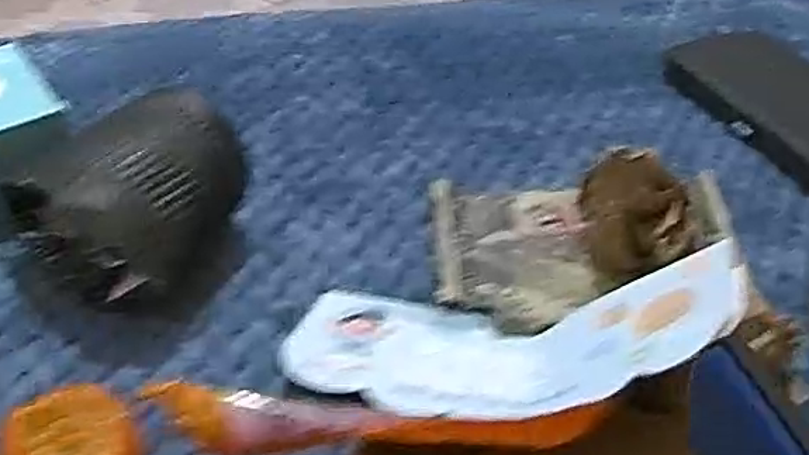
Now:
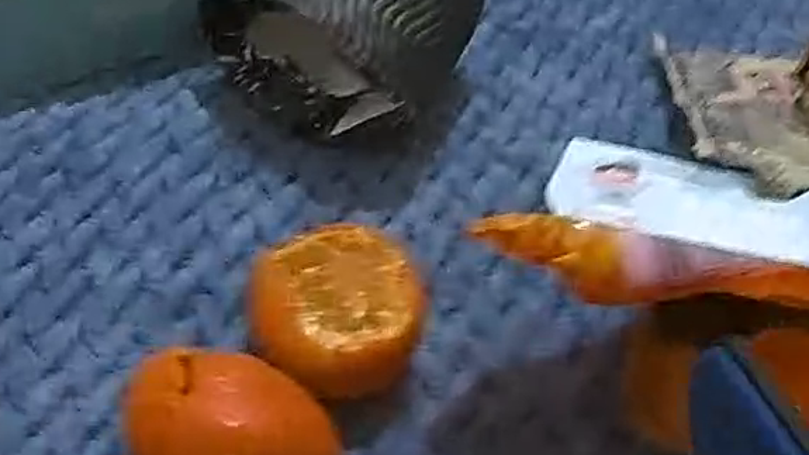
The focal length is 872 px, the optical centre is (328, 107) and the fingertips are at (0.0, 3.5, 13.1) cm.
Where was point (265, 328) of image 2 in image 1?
out of view
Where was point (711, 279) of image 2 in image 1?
[343, 435]
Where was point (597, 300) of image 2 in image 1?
out of view
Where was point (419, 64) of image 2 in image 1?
[170, 237]
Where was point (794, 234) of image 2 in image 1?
[527, 372]
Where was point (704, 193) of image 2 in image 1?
[447, 336]
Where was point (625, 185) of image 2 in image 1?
[365, 334]
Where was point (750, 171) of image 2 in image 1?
[492, 311]
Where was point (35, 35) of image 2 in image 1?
out of view
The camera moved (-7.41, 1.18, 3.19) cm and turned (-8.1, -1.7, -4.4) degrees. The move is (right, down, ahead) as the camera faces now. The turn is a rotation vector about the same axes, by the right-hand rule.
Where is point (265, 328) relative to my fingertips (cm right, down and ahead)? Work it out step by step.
In image 1: out of view, so can't triangulate
Depth by eye ≈ 19.9 cm
Right of the camera ≈ -1.5 cm
Down from the camera ≈ 5.2 cm
From the fingertips = (right, down, depth) - fingertips = (-1.5, 5.2, 19.9) - (0.0, 3.5, 13.1) = (-1.5, 1.7, 6.8) cm
If I closed now, would that point be between the fingertips? no
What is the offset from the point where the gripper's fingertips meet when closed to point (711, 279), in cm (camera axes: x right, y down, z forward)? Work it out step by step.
In image 1: (343, 435)
Lens distortion: too large to triangulate
Depth by eye ≈ 16.2 cm
Right of the camera ≈ 7.8 cm
Down from the camera ≈ 3.5 cm
From the fingertips = (right, down, depth) - fingertips = (7.8, 3.5, 16.2) - (0.0, 3.5, 13.1) = (7.8, 0.0, 3.1) cm
If I closed now, would that point be between the fingertips? no
